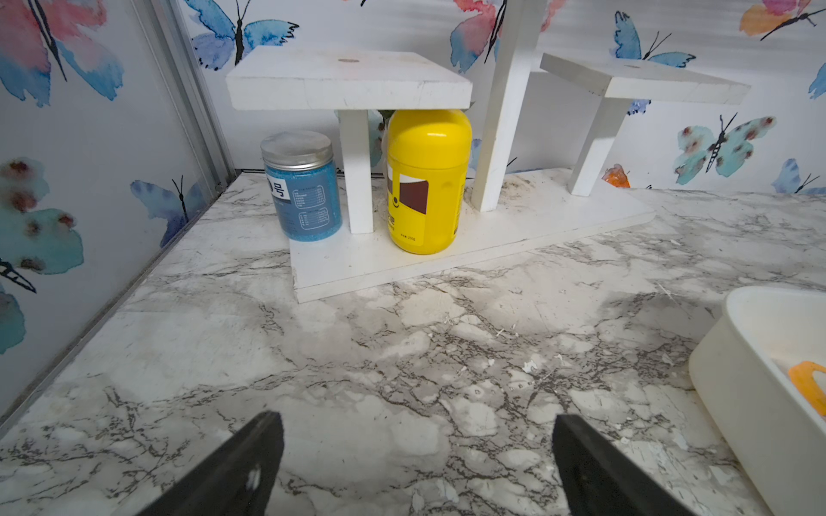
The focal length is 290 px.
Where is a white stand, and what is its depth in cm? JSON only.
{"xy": [513, 241], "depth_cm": 31.7}
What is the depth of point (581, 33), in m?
0.38
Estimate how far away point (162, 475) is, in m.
0.16
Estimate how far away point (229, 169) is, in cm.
44.9
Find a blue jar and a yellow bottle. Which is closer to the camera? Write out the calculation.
Blue jar: pixel (304, 192), depth ≈ 26.0 cm
Yellow bottle: pixel (426, 179), depth ≈ 23.6 cm
Compare the depths: 23.6 < 26.0
Closer to the camera: yellow bottle
